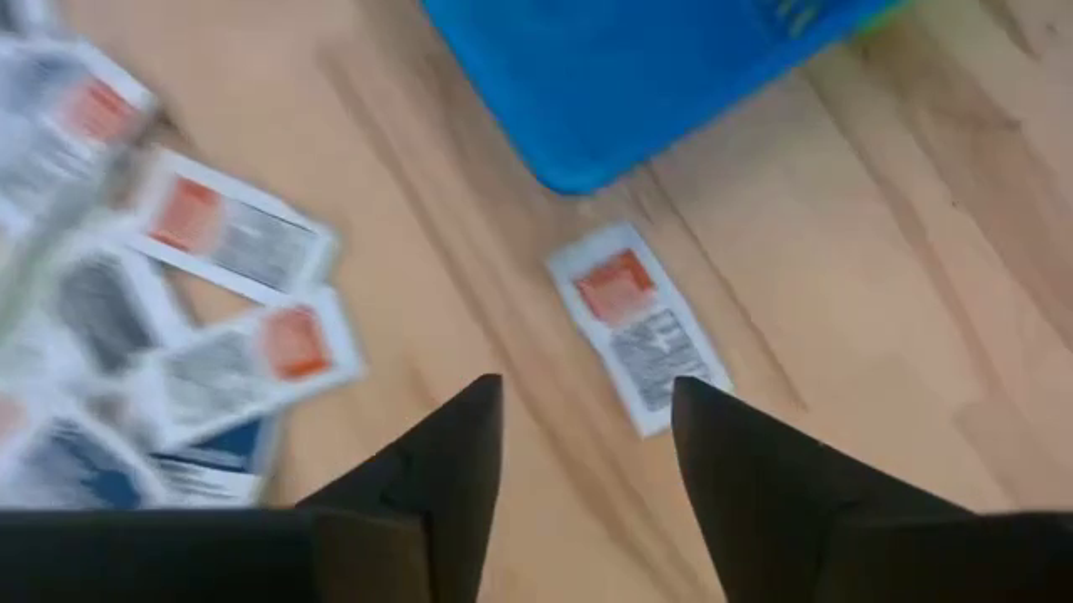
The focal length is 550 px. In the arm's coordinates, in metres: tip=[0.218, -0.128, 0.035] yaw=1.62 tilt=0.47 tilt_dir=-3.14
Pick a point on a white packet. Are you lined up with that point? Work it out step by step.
White packet: at (627, 307)
Spot straight below the gripper: (566, 385)
Offset right in the image ≈ 0.018 m
Offset up in the image ≈ 0.024 m
Image right, in the arm's axes = (cos(yaw), sin(yaw)) = (cos(1.62), sin(1.62)) = (-0.049, 0.999)
Image up, in the arm's axes = (-sin(yaw), cos(yaw)) = (-0.999, -0.049)
Move = offset right × image right + offset up × image up = 0.018 × (-0.049, 0.999) + 0.024 × (-0.999, -0.049) = (-0.025, 0.017) m
New position = tip + move = (0.218, -0.128) + (-0.025, 0.017) = (0.193, -0.111) m
Distance to move = √((-0.025)² + 0.017²) = 0.030 m
Lined up (within 0.02 m)? 0.030 ≥ 0.02, so no
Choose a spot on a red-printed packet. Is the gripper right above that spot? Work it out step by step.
Red-printed packet: at (265, 359)
Spot straight below the gripper: (566, 385)
Offset right in the image ≈ -0.091 m
Offset up in the image ≈ 0.007 m
Image right, in the arm's axes = (cos(yaw), sin(yaw)) = (cos(1.62), sin(1.62)) = (-0.049, 0.999)
Image up, in the arm's axes = (-sin(yaw), cos(yaw)) = (-0.999, -0.049)
Move = offset right × image right + offset up × image up = -0.091 × (-0.049, 0.999) + 0.007 × (-0.999, -0.049) = (-0.003, -0.091) m
New position = tip + move = (0.218, -0.128) + (-0.003, -0.091) = (0.215, -0.219) m
Distance to move = √((-0.003)² + (-0.091)²) = 0.091 m
Lined up (within 0.02 m)? 0.091 ≥ 0.02, so no
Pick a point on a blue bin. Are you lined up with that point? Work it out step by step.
Blue bin: at (601, 74)
Spot straight below the gripper: (566, 385)
Offset right in the image ≈ 0.011 m
Offset up in the image ≈ 0.098 m
Image right, in the arm's axes = (cos(yaw), sin(yaw)) = (cos(1.62), sin(1.62)) = (-0.049, 0.999)
Image up, in the arm's axes = (-sin(yaw), cos(yaw)) = (-0.999, -0.049)
Move = offset right × image right + offset up × image up = 0.011 × (-0.049, 0.999) + 0.098 × (-0.999, -0.049) = (-0.098, 0.006) m
New position = tip + move = (0.218, -0.128) + (-0.098, 0.006) = (0.120, -0.122) m
Distance to move = √((-0.098)² + 0.006²) = 0.098 m
Lined up (within 0.02 m)? 0.098 ≥ 0.02, so no
